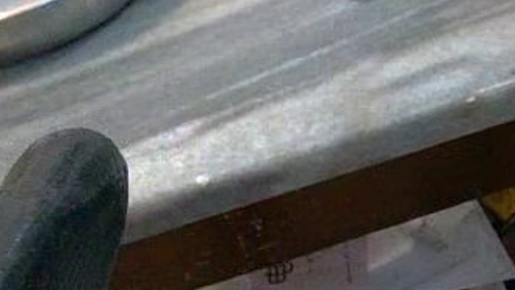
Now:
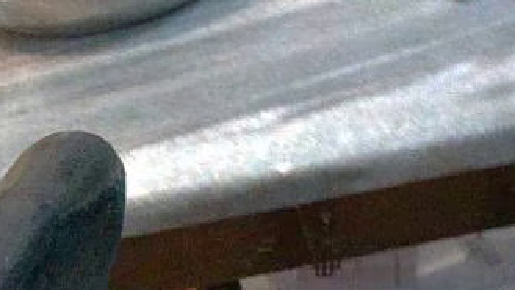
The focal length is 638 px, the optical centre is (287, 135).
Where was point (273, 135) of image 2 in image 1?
[189, 148]
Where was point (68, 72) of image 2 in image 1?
out of view
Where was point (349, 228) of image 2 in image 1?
[275, 230]
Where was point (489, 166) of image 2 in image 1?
[400, 156]
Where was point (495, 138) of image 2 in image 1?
[402, 128]
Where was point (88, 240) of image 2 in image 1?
on the gripper
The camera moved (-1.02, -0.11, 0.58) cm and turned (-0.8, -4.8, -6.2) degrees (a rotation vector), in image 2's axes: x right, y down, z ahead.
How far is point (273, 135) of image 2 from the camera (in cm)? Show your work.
Match in image 1: (189, 148)
Lens distortion: small
Without the rotation = (189, 148) rotated by (0.8, 4.8, 6.2) degrees = (243, 131)
Parallax in x = 243 - 273 = -30 px
Pixels from centre = 243 - 287 = -44 px
Depth = (focal length * move right - pixels from centre * move ahead) / parallax = (638 * (-1.02) - (-44) * 0.58) / (-30) = (-650.76 - (-25.52)) / (-30) = -625.24 / (-30) = 20.8 cm
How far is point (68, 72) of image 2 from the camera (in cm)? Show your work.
Match in image 1: out of view, so can't triangulate
Depth by eye ~ 25.9 cm
